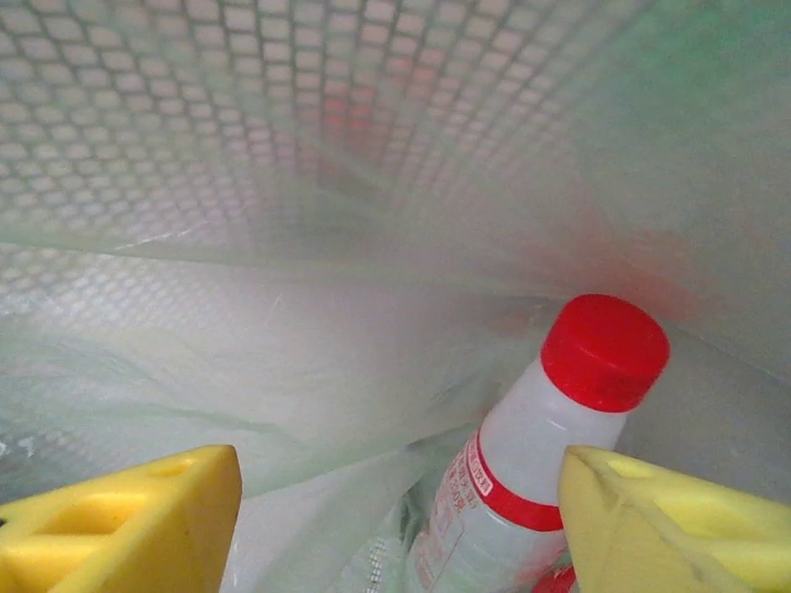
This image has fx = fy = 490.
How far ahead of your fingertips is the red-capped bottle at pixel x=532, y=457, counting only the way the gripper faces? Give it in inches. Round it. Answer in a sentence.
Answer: Projected onto the approach axis, the distance from the fingertips to the red-capped bottle at pixel x=532, y=457 comes to 2 in.
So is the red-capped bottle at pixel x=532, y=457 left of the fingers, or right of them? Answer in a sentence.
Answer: Measured against the claw, the red-capped bottle at pixel x=532, y=457 lies right.
